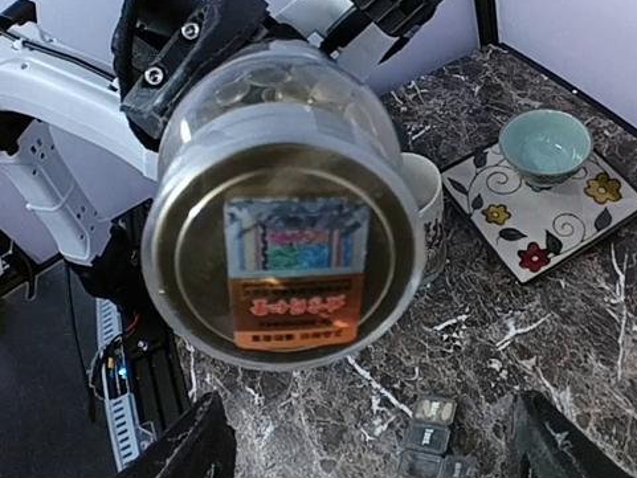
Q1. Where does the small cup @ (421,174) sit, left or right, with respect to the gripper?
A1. Hmm, right.

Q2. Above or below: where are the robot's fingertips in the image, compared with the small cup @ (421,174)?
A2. In the image, the robot's fingertips are below the small cup @ (421,174).

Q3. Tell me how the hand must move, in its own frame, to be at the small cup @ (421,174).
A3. Move 53 mm right, 101 mm down and 365 mm forward.

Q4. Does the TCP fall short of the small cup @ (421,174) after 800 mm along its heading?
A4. nope

